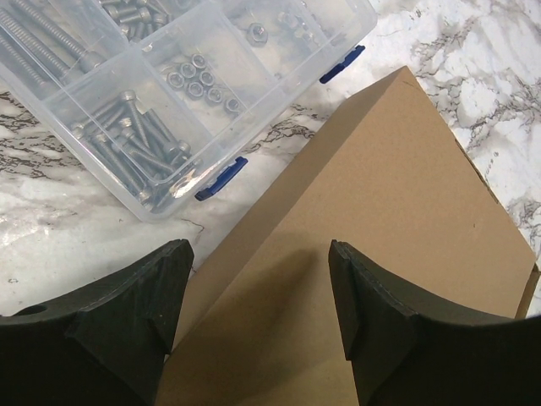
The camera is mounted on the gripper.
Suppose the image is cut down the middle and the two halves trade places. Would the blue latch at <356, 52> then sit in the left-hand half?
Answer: yes
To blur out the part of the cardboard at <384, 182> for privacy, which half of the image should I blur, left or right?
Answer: right
